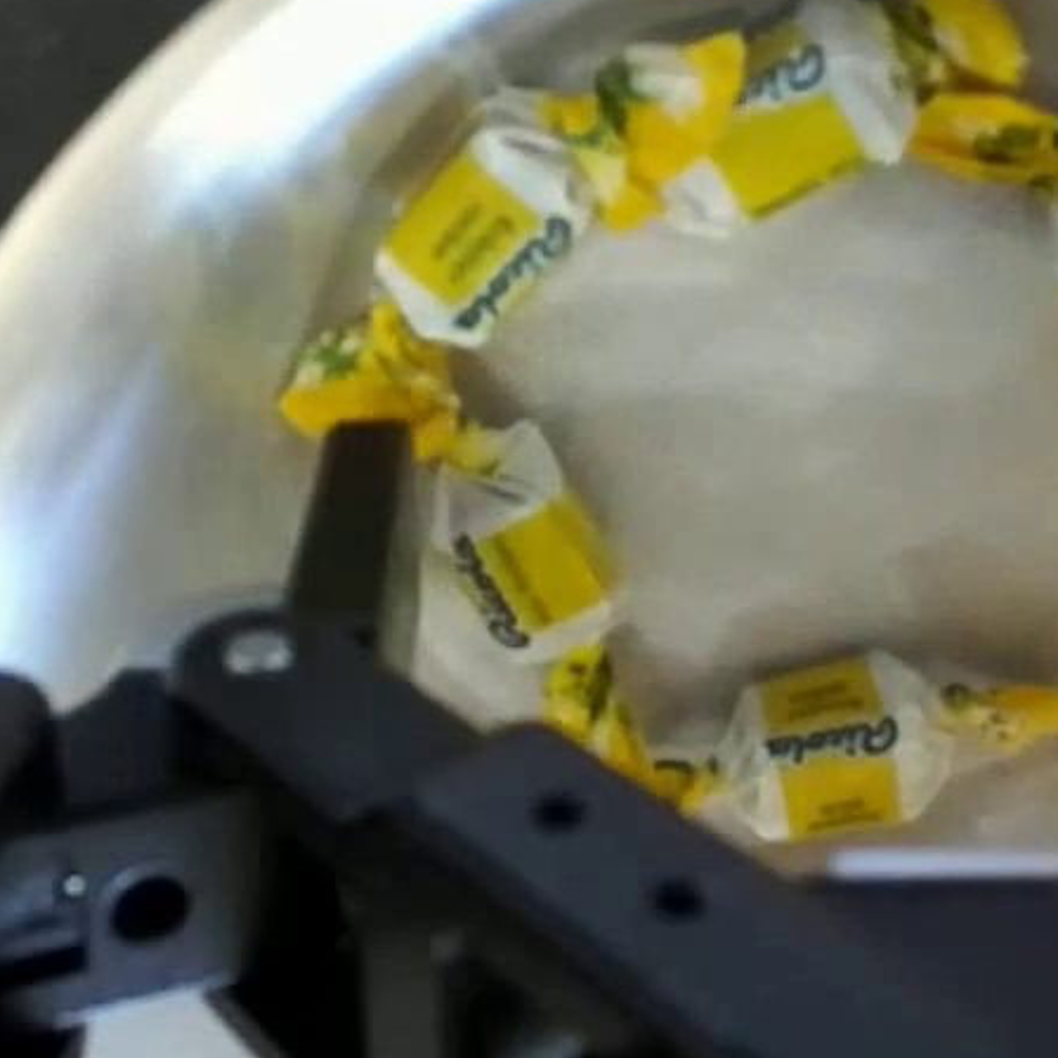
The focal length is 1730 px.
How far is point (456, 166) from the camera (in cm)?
16.2
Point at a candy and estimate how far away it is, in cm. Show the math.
Pixel: (851, 740)
Opposite edges: (900, 662), (924, 809)
Apparent span = √((924 - 900)² + (809 - 662)²) = 149 px
Physical span ≈ 1.6 cm
Depth = focal length · physical span / apparent span = 1730 · 1.6 / 149 = 18.6 cm
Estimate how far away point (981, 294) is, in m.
0.185
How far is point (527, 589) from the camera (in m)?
0.183
